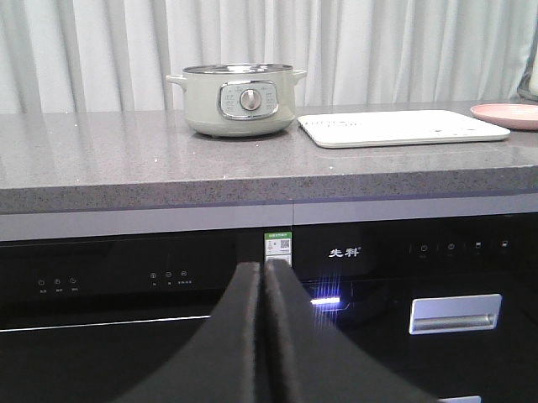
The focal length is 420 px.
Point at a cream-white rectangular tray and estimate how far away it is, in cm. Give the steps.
Position in the image: (363, 129)
Edge pixels: (306, 132), (493, 124)
Size in pixels = √((493 - 306)² + (132 - 124)²) = 187 px
Physical size ≈ 38.9 cm
Distance from the camera = focal length × physical size / size in pixels = 420 × 38.9 / 187 = 87.4 cm
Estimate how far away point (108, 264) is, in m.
0.67
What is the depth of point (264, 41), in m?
1.17
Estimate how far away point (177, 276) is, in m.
0.69
